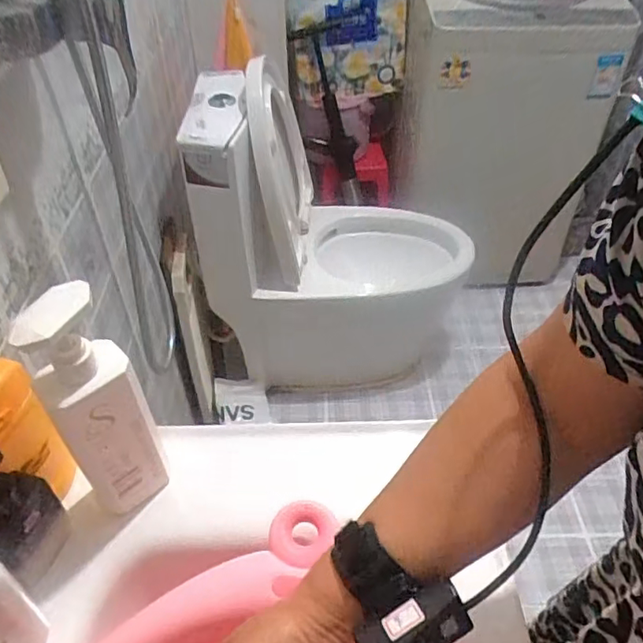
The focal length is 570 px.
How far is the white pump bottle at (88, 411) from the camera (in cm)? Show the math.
Opposite edges: (39, 296), (149, 499)
Actual size ≈ 19.3 cm
Size in pixels = √((149 − 39)² + (499 − 296)²) = 231 px
Depth = focal length × actual size / size in pixels = 570 × 19.3 / 231 = 47.6 cm
